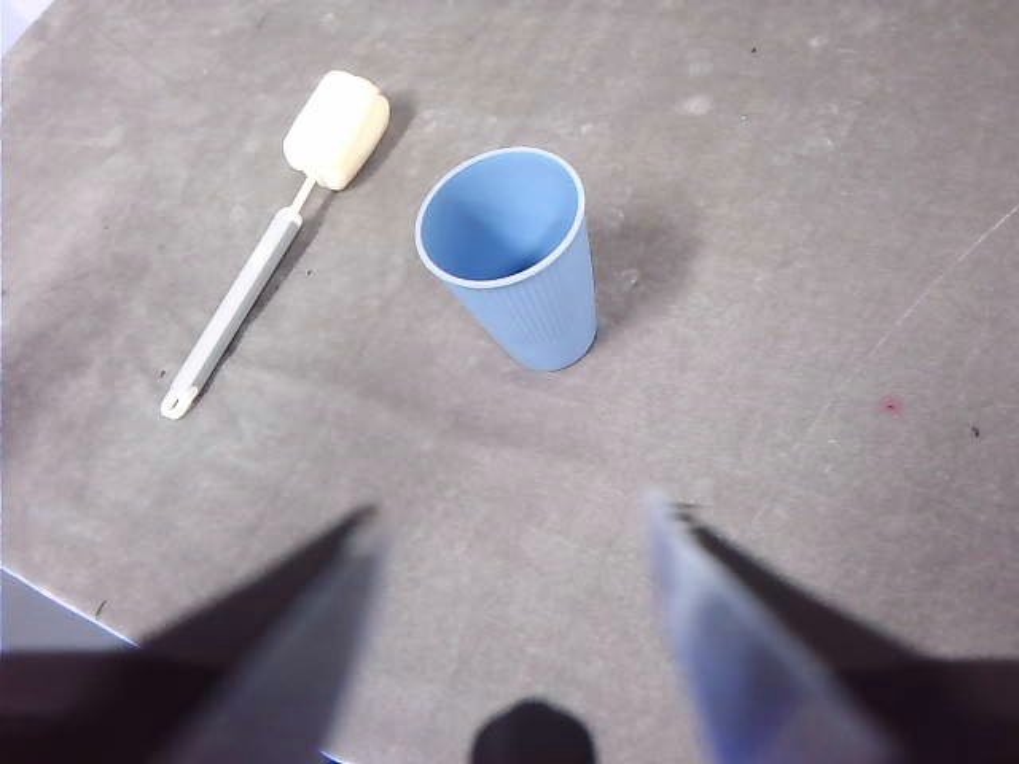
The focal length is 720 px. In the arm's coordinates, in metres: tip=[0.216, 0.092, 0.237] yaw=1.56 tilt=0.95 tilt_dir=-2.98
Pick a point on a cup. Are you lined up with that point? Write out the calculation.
Cup: at (500, 231)
Spot straight below the gripper: (636, 703)
Gap right in the picture ≈ -0.048 m
Gap up in the picture ≈ 0.225 m
Picture right, in the arm's axes = (cos(yaw), sin(yaw)) = (cos(1.56), sin(1.56)) = (0.011, 1.000)
Picture up, in the arm's axes = (-sin(yaw), cos(yaw)) = (-1.000, 0.011)
Move = gap right * picture right + gap up * picture up = -0.048 * (0.011, 1.000) + 0.225 * (-1.000, 0.011) = (-0.226, -0.046) m
New position = tip + move = (0.216, 0.092) + (-0.226, -0.046) = (-0.010, 0.046) m
Length of the move = sqrt((-0.226)^2 + (-0.046)^2) = 0.231 m
Lined up (within 0.02 m)? 0.231 >= 0.02, so no
